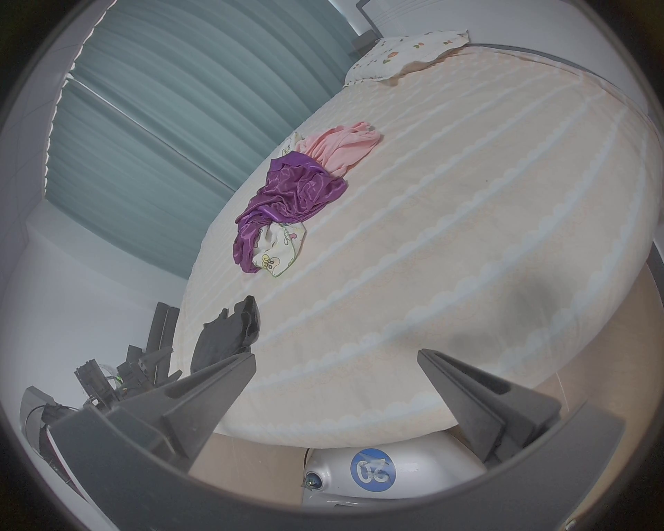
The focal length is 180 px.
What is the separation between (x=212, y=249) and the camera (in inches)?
35.13

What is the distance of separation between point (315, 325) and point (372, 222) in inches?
6.64

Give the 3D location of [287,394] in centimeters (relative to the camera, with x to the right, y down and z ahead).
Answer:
(-6.2, 18.1, 21.6)

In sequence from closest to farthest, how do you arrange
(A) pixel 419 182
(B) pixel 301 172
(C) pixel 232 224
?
(A) pixel 419 182 → (B) pixel 301 172 → (C) pixel 232 224

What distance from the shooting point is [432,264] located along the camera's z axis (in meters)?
0.177

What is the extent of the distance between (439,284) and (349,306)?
0.354 ft

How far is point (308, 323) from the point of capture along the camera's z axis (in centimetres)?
25.1

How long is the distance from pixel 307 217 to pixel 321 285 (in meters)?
0.167

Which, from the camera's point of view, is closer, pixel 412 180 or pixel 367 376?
pixel 367 376

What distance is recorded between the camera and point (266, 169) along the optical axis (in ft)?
2.912

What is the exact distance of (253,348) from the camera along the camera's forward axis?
0.304 metres

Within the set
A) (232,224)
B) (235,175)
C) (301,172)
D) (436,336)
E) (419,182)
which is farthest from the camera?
(235,175)

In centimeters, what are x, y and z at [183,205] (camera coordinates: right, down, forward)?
(-151.3, -61.9, 145.3)

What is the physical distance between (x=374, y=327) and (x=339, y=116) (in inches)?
30.27

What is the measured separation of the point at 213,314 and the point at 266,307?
31.3 centimetres

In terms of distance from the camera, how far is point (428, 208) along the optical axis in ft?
0.681

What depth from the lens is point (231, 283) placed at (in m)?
0.495

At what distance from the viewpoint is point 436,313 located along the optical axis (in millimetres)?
155

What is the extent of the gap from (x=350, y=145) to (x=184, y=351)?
94.1 centimetres

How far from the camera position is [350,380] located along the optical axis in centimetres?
17.8

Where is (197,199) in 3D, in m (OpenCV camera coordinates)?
(-1.337, -0.660, 1.470)

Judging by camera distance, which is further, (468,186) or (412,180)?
(412,180)

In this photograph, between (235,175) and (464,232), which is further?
(235,175)
